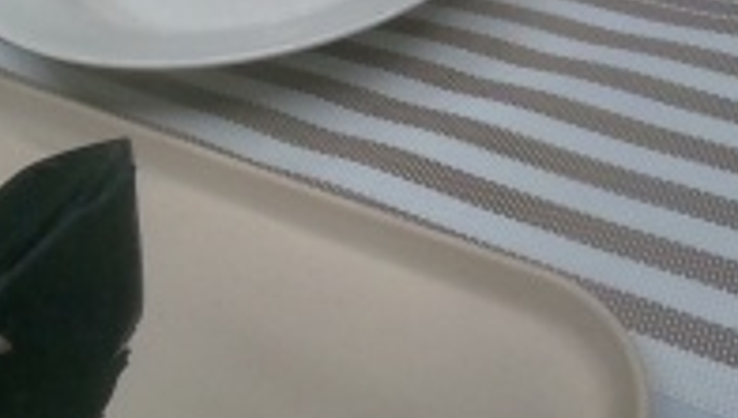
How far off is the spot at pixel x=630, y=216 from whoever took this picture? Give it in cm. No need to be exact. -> 24 cm
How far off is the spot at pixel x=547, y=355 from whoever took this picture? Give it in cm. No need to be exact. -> 21 cm
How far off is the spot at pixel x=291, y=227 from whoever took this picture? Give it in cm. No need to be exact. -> 24 cm
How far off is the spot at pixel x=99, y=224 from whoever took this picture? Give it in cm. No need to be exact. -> 8 cm
